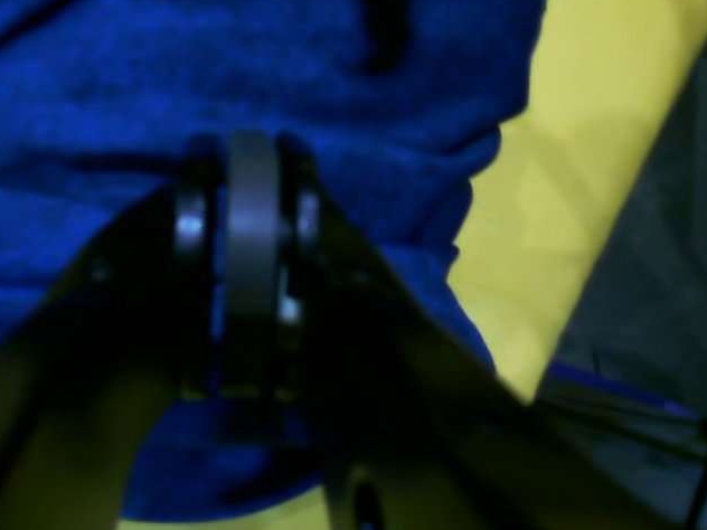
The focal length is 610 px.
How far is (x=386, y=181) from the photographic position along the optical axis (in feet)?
0.511

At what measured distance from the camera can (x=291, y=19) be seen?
144 millimetres

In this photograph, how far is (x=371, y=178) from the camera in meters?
0.154

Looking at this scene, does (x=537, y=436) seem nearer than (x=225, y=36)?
Yes

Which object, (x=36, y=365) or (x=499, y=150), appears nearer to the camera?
(x=36, y=365)

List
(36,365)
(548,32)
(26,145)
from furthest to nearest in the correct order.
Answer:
(548,32) > (26,145) > (36,365)

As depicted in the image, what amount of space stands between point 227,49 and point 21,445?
10.7 cm

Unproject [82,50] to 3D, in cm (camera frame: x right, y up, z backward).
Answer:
(-6.2, 4.9, -12.9)

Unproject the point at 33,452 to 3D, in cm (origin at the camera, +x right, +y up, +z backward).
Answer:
(-3.2, -1.9, -5.7)

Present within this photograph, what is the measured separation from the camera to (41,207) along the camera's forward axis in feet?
0.428

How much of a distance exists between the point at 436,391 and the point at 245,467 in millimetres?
103

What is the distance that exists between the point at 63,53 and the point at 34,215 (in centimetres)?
3.8

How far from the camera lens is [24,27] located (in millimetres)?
127

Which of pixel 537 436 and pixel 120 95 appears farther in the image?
pixel 120 95

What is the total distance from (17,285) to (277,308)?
0.072 metres

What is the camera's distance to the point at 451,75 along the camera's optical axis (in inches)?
6.35

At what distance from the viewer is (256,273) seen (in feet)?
0.310

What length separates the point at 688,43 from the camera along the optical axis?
0.690ft

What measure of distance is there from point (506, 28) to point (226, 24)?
73mm

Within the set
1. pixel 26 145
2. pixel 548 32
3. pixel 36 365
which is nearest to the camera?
pixel 36 365

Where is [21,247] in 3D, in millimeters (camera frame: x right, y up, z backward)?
(-76, 4, -129)

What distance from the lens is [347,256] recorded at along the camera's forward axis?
9.2cm

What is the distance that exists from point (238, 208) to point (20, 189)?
71mm
